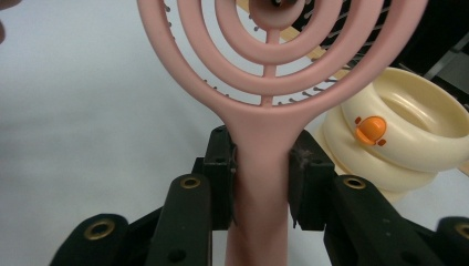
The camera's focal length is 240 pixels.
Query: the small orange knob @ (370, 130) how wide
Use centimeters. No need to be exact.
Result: Probably around 2 centimetres.
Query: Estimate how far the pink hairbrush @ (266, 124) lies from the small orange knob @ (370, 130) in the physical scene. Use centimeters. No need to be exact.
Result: I get 13 centimetres.
